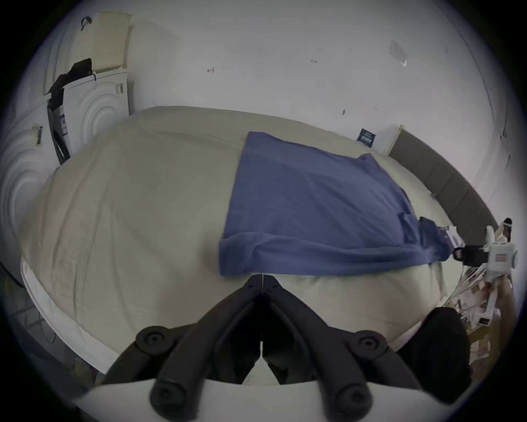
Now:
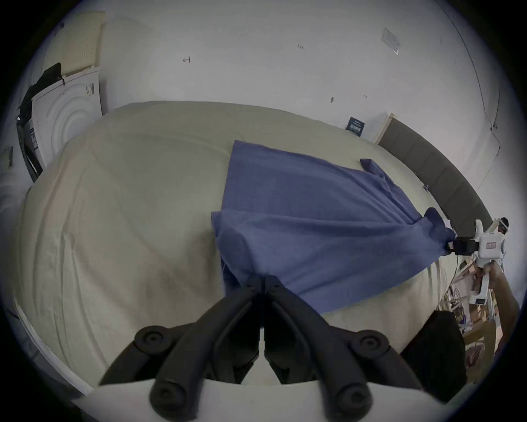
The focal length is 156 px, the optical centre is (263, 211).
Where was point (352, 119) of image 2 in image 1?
[363, 130]
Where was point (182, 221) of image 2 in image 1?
[214, 195]
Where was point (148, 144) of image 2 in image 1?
[181, 141]
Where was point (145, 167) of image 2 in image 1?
[181, 157]
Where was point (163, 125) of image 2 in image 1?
[192, 127]
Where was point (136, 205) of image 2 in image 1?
[175, 182]
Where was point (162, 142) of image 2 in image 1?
[194, 140]
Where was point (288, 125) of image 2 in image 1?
[301, 134]
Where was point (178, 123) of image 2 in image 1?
[205, 126]
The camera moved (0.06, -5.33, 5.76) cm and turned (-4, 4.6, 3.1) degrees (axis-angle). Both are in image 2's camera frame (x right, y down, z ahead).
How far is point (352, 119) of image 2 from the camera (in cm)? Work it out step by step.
In image 1: (363, 130)
Lens distortion: too large to triangulate
Depth ≈ 96.3 cm
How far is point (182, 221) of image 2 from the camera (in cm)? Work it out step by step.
In image 1: (214, 195)
Lens distortion: too large to triangulate
Depth ≈ 18.7 cm
